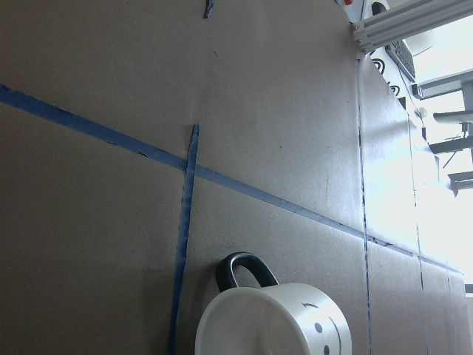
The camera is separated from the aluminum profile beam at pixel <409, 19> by 63 cm.
